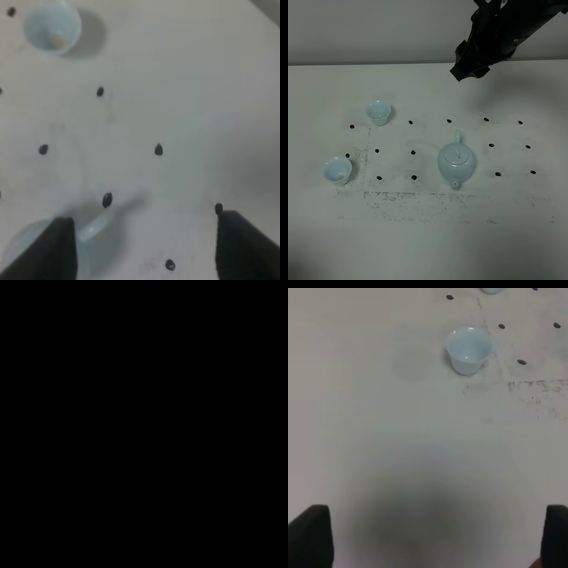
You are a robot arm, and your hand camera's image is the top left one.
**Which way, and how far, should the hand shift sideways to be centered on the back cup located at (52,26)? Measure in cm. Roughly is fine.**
7 centimeters left

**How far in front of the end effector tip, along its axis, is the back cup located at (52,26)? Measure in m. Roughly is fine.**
0.27 meters

